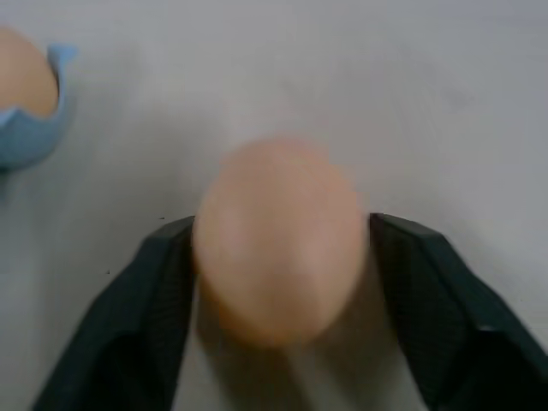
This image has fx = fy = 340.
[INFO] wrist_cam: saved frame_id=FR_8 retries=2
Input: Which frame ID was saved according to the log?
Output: FR_8
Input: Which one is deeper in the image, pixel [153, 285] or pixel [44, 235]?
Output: Pixel [44, 235] is more distant.
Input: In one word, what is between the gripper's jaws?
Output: Egg
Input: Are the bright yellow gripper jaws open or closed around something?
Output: The jaws are black, not yellow.
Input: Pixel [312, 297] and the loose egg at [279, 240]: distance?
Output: approx 1.4 cm
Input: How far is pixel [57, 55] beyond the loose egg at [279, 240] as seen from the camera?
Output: The gap is 5.0 cm.
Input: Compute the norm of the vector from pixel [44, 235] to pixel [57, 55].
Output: Best guess: 6.5 cm.
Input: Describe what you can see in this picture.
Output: A brown egg sits between two dark gripper jaws above a plain pale grey surface. At the left edge, part of another brown egg shows in a light blue holder. The picture is somewhat blurry.
